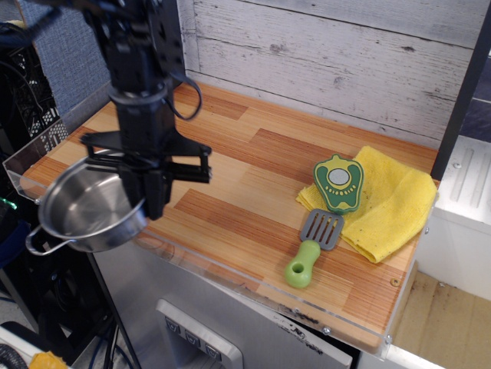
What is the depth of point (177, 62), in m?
0.336
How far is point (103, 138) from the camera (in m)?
0.361
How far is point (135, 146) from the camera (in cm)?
34.8
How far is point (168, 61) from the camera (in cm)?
31.9
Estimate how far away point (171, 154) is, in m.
0.349
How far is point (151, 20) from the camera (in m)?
0.286
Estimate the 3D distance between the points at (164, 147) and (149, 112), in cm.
3.5
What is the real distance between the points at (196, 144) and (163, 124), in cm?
2.9
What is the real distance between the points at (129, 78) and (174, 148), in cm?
6.4
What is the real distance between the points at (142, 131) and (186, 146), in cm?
3.6
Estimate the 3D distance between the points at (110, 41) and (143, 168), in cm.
9.9
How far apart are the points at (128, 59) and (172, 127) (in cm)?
8.1
